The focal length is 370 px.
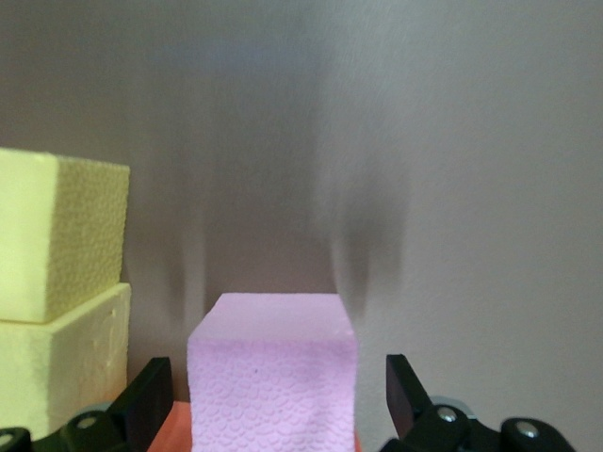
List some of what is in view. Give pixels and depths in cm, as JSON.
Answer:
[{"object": "pink block", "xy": [273, 378], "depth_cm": 12.9}]

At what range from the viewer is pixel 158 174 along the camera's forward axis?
0.601 feet

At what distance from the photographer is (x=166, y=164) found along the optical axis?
0.183m

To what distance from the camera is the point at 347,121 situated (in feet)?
0.605

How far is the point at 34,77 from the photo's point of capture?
0.177 m

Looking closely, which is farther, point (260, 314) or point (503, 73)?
point (503, 73)

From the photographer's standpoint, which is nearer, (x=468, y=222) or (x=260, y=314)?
(x=260, y=314)

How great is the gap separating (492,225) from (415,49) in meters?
0.099

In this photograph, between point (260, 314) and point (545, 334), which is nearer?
point (260, 314)

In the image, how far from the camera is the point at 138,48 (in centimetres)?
17.8

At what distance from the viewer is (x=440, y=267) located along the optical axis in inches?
7.56

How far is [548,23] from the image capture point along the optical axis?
0.183 metres

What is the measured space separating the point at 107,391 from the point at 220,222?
3.78 inches

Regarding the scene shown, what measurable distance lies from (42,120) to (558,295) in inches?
11.10

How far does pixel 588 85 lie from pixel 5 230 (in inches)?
10.47

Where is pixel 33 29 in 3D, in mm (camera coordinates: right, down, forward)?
(-131, -96, 175)

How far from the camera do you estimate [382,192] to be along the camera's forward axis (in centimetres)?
18.8

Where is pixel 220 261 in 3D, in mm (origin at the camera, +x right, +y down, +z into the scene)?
(-43, 17, 188)
